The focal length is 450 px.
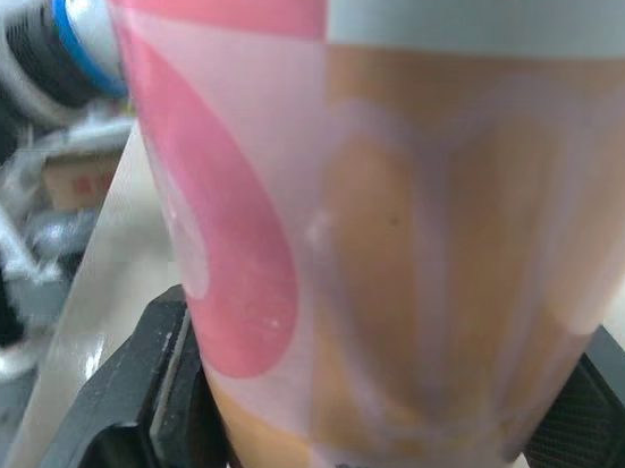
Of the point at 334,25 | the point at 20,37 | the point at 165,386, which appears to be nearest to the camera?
the point at 334,25

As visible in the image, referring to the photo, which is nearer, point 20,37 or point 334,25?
point 334,25

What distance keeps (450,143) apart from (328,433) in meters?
0.037

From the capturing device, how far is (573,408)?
0.063 meters

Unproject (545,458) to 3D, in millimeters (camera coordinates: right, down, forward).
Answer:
(37, 35, 67)

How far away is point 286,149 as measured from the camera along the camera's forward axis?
45 millimetres

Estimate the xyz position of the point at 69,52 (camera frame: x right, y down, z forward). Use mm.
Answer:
(-113, -84, 205)

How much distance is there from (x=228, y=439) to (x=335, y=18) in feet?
0.189

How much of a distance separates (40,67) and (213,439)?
0.721ft

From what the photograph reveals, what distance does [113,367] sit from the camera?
6.0 cm

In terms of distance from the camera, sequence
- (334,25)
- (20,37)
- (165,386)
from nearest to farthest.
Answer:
(334,25), (165,386), (20,37)

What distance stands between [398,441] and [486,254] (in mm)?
25

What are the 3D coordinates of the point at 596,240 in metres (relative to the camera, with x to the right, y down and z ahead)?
(0.033, 0.001, 0.051)

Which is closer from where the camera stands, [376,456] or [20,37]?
[376,456]

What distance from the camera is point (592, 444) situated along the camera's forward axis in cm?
6.0

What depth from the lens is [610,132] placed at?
0.044 meters

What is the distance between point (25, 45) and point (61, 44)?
0.073ft

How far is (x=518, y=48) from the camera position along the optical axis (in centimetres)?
3.8

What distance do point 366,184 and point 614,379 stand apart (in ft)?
0.157

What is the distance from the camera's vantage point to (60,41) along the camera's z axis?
20.3 cm

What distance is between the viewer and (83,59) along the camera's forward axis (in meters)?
0.208

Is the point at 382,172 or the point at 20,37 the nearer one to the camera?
the point at 382,172

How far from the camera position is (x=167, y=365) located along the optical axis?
0.201ft
